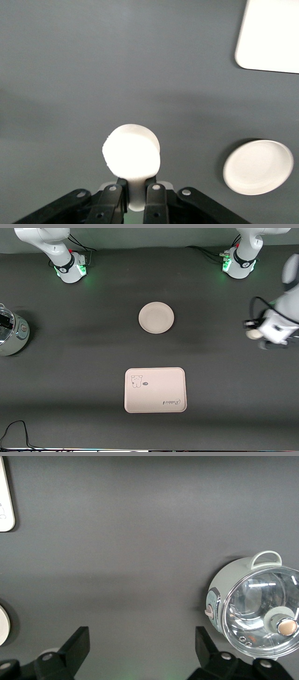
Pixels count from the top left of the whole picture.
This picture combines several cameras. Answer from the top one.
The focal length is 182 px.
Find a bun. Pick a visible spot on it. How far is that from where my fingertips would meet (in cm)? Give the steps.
Where the fingertips would meet: at (139, 182), depth ≈ 16.4 cm
Bun: at (131, 151), depth ≈ 13.3 cm
Forward = object depth − fingertip depth = 13.3 − 16.4 = -3.1 cm
Right of the fingertips ≈ -0.4 cm
Down from the fingertips ≈ -3.4 cm
Total distance = √(forward² + right² + down²) = √((-3.1)² + (-0.4)² + (-3.4)²) = 4.6 cm
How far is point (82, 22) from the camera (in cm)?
42.4
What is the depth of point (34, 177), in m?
0.583
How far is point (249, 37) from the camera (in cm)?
42.6
